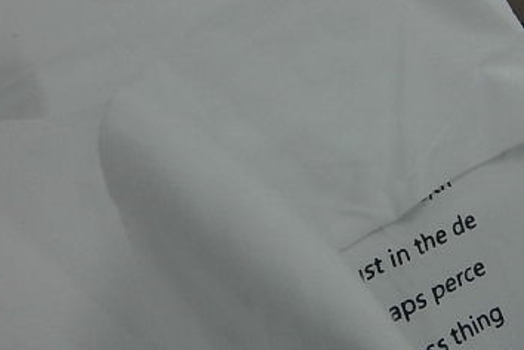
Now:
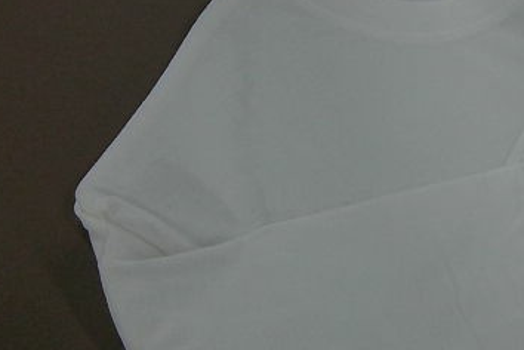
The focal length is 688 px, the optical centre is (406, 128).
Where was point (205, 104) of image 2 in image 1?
out of view
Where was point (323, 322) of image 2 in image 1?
out of view
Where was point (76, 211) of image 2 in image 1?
out of view
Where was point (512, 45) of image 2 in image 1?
out of view
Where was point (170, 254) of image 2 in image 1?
out of view
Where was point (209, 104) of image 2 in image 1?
out of view
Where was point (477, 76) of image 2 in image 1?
out of view
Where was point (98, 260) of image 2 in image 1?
out of view
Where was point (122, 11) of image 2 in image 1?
out of view
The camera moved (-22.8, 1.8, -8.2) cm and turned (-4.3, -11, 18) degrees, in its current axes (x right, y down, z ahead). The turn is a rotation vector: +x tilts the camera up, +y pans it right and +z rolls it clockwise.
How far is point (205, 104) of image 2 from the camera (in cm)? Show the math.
Match in image 1: out of view, so can't triangulate
Estimated depth ≈ 35.7 cm
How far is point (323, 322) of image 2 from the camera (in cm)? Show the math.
Match in image 1: out of view, so can't triangulate
Estimated depth ≈ 33.3 cm
